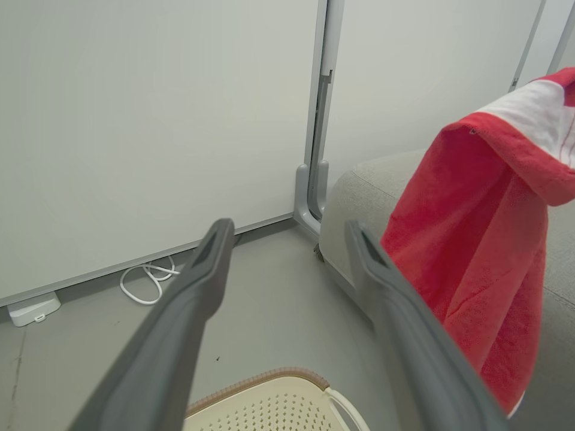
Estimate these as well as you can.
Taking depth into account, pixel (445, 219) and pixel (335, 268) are 47.8 cm apart.
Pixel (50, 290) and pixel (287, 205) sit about 61.4 cm from each other.
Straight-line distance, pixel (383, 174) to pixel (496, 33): 96.1 cm.
